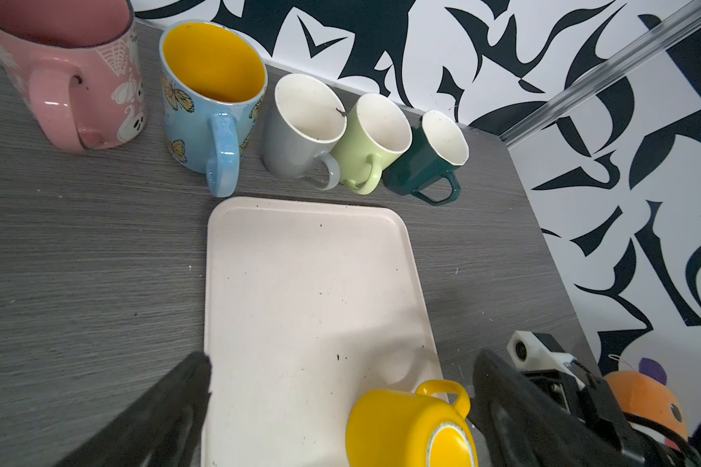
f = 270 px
Estimate how far the yellow mug at x=406, y=430 sits to the left or right of the gripper tips.
Answer:
5.9 cm right.
How far is it, along the gripper's heading, from the fingertips to the yellow mug at x=406, y=430?
Answer:
~6.7 cm.
Shift the hand to face the light green mug at x=376, y=117: how much over and up or down?
Answer:
5.3 cm right / 3.0 cm up.
For alignment with the grey mug at x=316, y=123, is a rightward move of the end effector required?
Answer:
No.
Align with the dark teal mug at x=439, y=152: left or right?
Answer:
Right.
